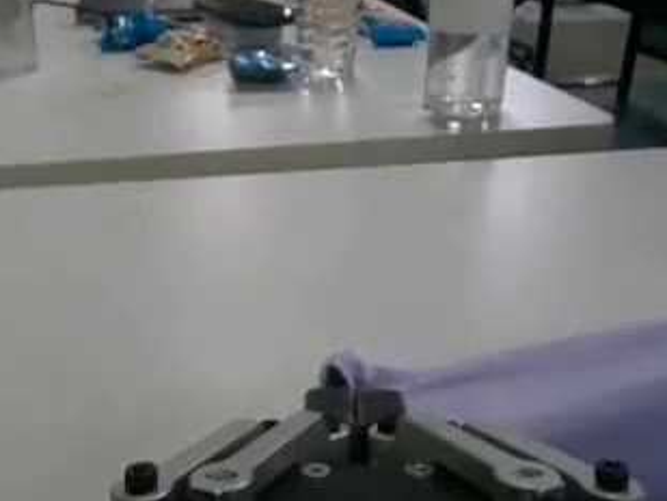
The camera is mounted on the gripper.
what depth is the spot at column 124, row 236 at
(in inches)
about 15.6in

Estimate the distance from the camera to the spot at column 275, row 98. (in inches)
about 25.1in

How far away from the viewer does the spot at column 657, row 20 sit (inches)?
about 95.3in

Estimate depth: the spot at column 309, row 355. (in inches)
about 12.0in

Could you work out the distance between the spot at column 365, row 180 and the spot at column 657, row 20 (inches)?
about 92.3in

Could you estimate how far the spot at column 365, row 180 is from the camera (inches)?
about 18.6in

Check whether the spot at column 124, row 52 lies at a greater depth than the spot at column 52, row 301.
yes

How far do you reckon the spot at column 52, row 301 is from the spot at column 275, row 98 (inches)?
about 13.8in

